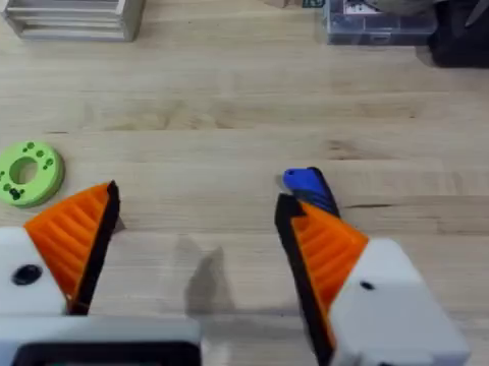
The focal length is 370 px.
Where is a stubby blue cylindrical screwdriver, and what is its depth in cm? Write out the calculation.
Pixel: (309, 187)
Endpoints: (283, 172), (332, 194)
Span in pixels = sqrt((332 - 283)^2 + (194 - 172)^2) = 54 px
True span: about 5.8 cm
Depth = focal length * true span / span in pixels = 370 * 5.8 / 54 = 39.7 cm
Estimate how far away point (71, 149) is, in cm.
49.5
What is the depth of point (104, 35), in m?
0.55
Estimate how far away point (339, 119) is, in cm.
46.9
